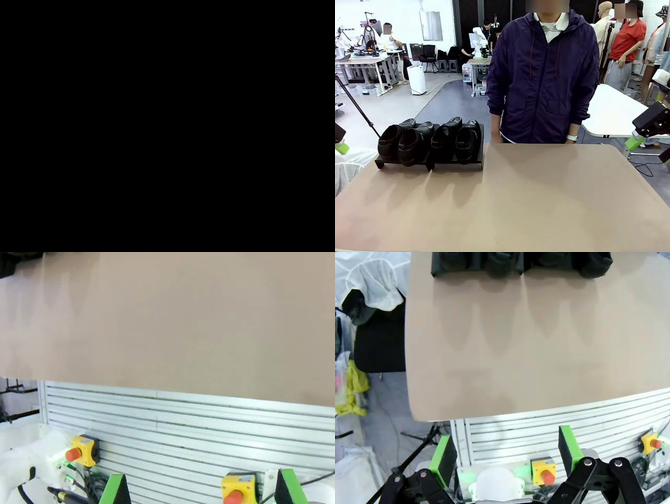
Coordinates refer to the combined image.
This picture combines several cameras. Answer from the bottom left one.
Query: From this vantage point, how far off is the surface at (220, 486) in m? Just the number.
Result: 0.640
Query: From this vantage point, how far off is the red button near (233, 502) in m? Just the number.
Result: 0.523
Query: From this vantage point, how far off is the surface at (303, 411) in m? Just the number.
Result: 0.527
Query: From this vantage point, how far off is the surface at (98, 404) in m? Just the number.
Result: 0.817
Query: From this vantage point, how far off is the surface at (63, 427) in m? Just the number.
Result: 0.917
